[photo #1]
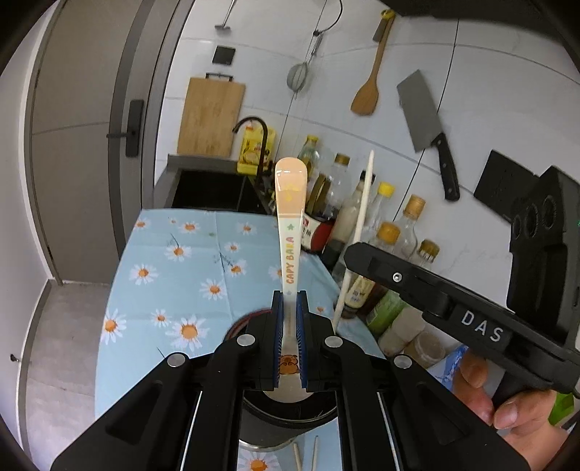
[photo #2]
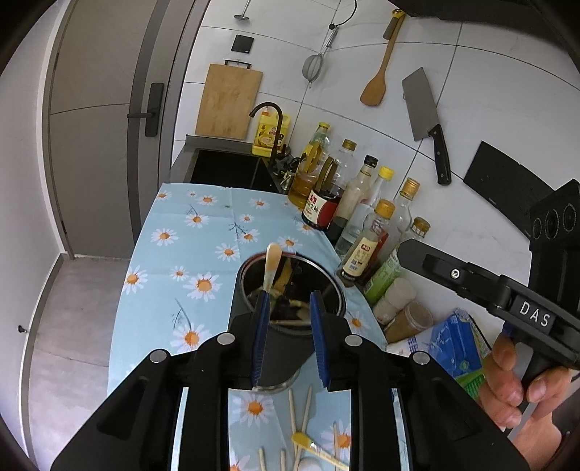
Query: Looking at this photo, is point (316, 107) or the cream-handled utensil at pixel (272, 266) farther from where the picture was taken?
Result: point (316, 107)
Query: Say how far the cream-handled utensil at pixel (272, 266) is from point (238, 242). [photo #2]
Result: 27.1 cm
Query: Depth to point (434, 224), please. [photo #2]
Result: 37.1 cm
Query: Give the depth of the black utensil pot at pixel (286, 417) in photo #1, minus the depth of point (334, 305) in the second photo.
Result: -10.8 cm
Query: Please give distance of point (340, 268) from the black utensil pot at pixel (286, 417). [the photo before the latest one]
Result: 40.2 cm
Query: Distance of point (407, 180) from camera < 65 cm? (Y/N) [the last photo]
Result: Y
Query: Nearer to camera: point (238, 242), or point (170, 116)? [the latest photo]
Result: point (238, 242)
